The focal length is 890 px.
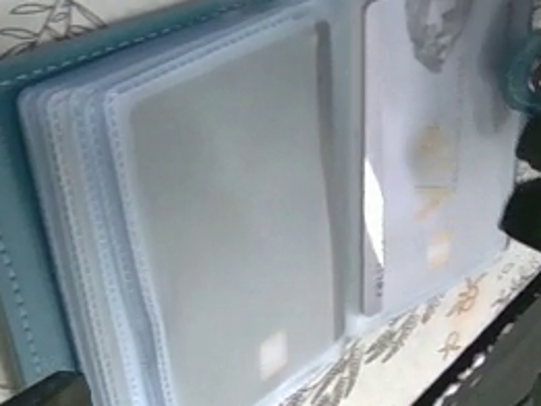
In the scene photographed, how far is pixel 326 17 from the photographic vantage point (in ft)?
0.617

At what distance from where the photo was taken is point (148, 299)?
0.178 m

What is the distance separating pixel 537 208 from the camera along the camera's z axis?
0.670 feet

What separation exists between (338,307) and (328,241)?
2.1 cm

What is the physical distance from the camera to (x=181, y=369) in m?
0.193

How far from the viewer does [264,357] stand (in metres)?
0.211

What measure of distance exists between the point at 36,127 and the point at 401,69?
90 millimetres

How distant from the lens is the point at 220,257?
0.190 metres

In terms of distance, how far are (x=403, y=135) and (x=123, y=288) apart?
0.081 metres

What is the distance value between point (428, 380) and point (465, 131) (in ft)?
0.315

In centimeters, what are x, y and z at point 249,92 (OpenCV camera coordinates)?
(-0.4, -2.2, 17.9)

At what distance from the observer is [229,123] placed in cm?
17.8

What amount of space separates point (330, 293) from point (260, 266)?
1.12 inches

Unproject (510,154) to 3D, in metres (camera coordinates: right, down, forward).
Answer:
(0.068, -0.014, 0.249)

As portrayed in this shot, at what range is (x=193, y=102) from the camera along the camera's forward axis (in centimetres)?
16.9

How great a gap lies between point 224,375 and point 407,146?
0.071m

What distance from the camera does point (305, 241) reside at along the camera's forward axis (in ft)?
0.680

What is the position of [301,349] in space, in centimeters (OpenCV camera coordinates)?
(0.8, 3.6, 21.9)
